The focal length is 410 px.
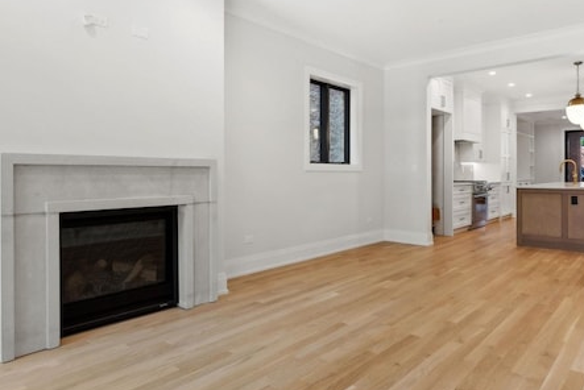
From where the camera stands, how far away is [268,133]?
4684 millimetres

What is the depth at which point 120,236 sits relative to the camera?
10.4 feet

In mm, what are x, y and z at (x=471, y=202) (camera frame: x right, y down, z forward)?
(3485, 135, 7884)

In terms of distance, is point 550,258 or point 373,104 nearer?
point 550,258

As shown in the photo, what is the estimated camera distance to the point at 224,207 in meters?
4.20

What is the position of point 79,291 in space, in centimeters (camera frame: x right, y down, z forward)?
(-149, 68, 297)

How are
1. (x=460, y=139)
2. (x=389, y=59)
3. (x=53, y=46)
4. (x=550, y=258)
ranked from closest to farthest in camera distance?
(x=53, y=46), (x=550, y=258), (x=389, y=59), (x=460, y=139)

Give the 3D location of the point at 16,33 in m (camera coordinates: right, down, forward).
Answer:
(-1.72, -1.02, 2.61)

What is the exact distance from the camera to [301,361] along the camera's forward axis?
240cm

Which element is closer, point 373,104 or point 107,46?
point 107,46

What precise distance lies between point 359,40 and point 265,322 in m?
3.87

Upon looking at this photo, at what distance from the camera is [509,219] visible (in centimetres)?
950

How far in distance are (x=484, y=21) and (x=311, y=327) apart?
3.90 metres

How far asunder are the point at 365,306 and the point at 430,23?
3.32 m

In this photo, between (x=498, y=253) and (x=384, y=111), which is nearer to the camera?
(x=498, y=253)

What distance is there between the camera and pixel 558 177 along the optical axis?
42.4 feet

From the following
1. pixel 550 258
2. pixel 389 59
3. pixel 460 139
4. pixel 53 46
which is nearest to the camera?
pixel 53 46

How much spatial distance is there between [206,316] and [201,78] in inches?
77.9

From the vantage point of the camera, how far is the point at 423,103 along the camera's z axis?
240 inches

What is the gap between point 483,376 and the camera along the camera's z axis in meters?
2.19

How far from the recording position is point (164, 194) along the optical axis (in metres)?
3.29

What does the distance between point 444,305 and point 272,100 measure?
2.82m

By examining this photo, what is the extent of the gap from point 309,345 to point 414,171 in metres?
4.20
